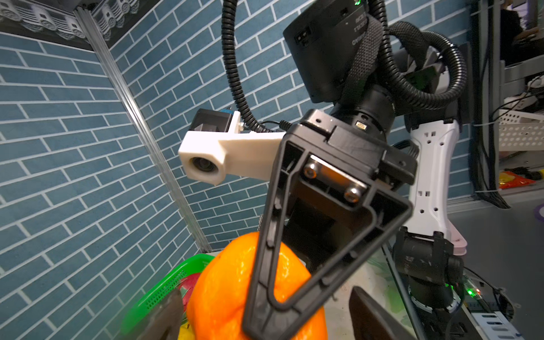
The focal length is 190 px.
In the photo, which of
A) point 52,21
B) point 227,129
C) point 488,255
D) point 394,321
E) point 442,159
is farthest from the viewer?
point 52,21

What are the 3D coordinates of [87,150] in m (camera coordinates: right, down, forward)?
(-0.549, -0.105, 0.591)

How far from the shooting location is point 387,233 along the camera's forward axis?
96mm

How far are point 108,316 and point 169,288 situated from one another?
6.42 inches

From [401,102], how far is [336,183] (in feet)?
0.301

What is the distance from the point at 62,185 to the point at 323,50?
0.713m

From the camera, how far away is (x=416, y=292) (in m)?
0.354

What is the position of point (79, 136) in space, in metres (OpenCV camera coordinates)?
(-0.565, -0.142, 0.580)

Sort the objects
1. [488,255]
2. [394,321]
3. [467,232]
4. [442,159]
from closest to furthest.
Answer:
[394,321]
[442,159]
[488,255]
[467,232]

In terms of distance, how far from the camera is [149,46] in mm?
649

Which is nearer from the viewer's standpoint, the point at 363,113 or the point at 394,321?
the point at 394,321

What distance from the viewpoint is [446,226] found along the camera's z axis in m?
0.308

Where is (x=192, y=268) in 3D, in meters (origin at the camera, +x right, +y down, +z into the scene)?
(-0.244, 0.261, 0.645)

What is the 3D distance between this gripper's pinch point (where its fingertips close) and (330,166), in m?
0.071

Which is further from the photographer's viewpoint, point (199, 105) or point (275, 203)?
point (199, 105)

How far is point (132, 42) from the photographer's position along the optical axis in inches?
25.94

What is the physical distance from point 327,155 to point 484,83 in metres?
0.625

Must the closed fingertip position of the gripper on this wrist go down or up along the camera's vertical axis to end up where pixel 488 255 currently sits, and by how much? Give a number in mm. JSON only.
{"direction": "down", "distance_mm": 90}

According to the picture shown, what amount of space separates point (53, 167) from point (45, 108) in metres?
0.157

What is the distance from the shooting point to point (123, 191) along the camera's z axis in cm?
65.9

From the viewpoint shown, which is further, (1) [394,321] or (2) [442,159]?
(2) [442,159]

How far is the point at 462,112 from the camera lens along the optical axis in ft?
1.041

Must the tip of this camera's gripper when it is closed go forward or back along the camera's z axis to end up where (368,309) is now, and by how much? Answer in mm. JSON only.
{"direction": "back", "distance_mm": 19}

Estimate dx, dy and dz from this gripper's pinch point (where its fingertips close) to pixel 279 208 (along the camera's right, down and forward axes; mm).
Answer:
(8, -40, 2)

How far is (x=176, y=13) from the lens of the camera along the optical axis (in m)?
0.586

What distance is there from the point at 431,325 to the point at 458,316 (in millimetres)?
47

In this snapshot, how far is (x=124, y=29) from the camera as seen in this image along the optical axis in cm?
64.9
